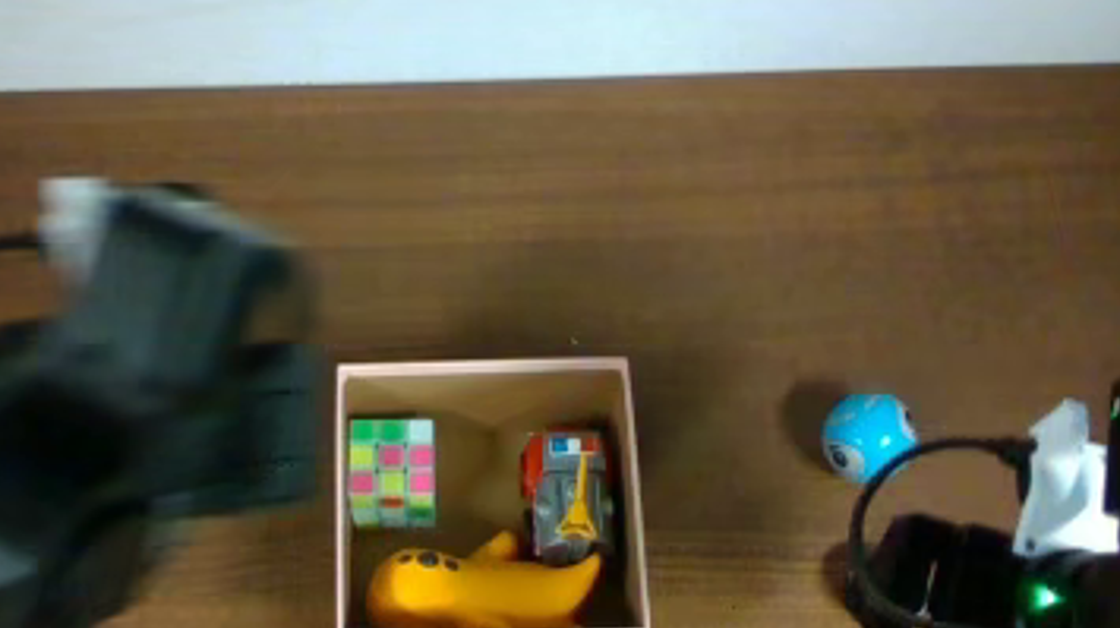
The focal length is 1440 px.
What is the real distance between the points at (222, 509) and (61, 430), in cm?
14.0
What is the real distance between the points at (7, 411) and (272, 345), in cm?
16.2
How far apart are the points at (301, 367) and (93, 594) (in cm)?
20.5
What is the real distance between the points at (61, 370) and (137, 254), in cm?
4.3
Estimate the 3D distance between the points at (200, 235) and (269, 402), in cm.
15.5
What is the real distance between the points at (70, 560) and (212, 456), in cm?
18.1
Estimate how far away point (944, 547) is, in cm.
69.7
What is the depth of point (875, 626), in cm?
69.4
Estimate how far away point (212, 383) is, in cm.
46.6
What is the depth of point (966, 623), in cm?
67.5
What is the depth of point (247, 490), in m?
0.575
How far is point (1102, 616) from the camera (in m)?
0.608
